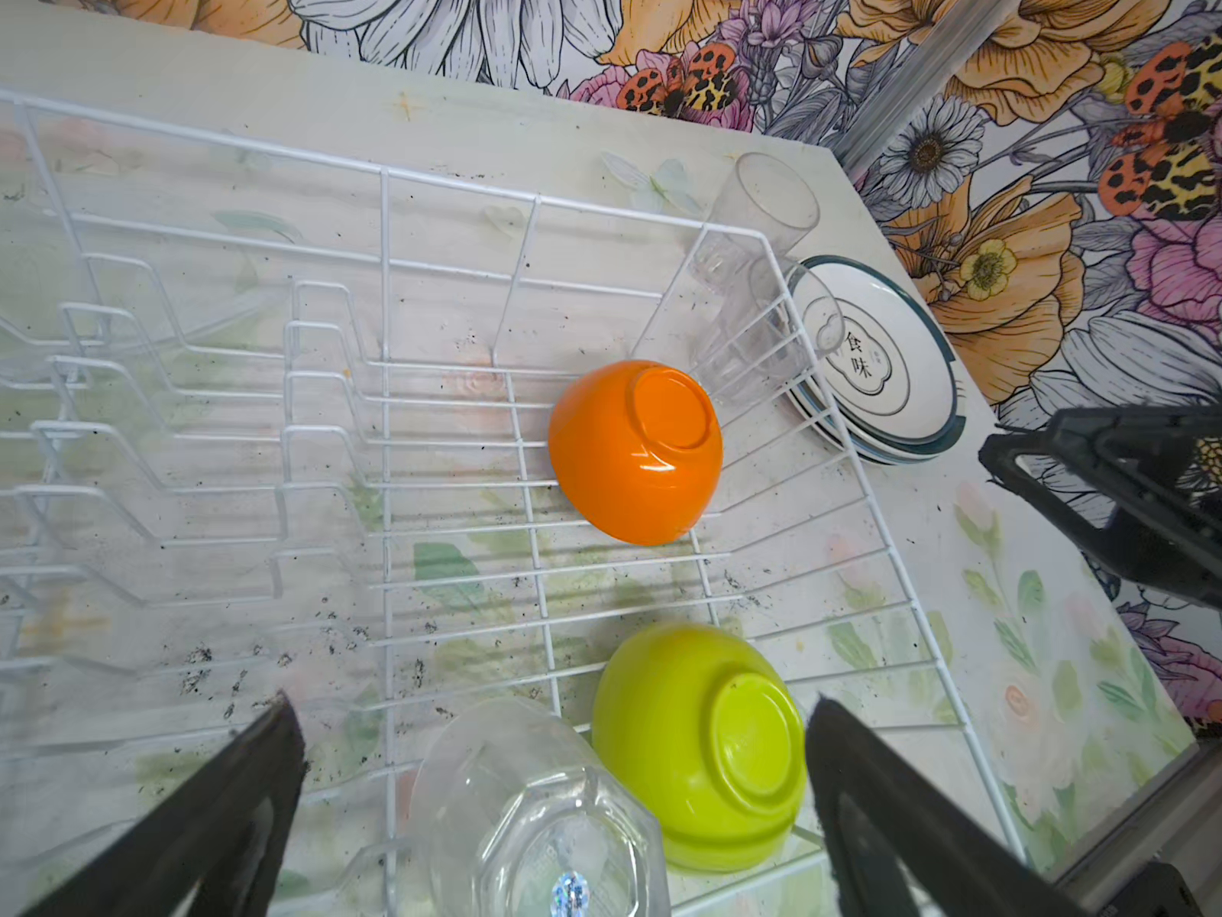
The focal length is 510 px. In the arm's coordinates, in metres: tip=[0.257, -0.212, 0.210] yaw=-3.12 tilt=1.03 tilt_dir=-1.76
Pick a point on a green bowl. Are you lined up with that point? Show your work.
Green bowl: pixel (704, 746)
Going straight down, the gripper lands at: (422, 755)
Gap right in the picture ≈ 0.110 m
Gap up in the picture ≈ 0.001 m
Picture right, in the arm's axes = (cos(yaw), sin(yaw)) = (cos(-3.12), sin(-3.12)) = (-1.000, -0.022)
Picture up, in the arm's axes = (-sin(yaw), cos(yaw)) = (0.022, -1.000)
Move = gap right × picture right + gap up × picture up = 0.110 × (-1.000, -0.022) + 0.001 × (0.022, -1.000) = (-0.110, -0.003) m
Target = tip + move = (0.257, -0.212) + (-0.110, -0.003) = (0.147, -0.215) m
Length of the move = √((-0.110)² + (-0.003)²) = 0.110 m
Lined up (within 0.02 m)? 0.110 ≥ 0.02, so no
